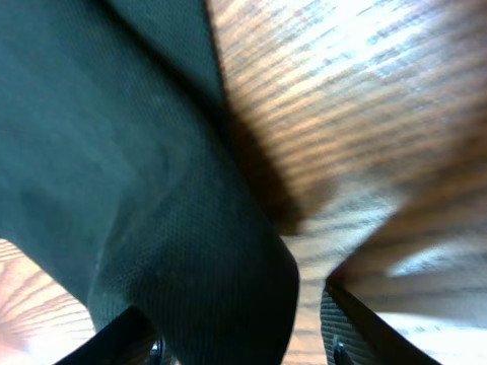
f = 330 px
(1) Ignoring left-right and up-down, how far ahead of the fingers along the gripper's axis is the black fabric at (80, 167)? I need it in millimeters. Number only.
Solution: 37
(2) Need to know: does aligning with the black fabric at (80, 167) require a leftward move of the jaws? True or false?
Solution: True.
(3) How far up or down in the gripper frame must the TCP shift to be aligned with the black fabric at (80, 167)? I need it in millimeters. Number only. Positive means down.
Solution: -27
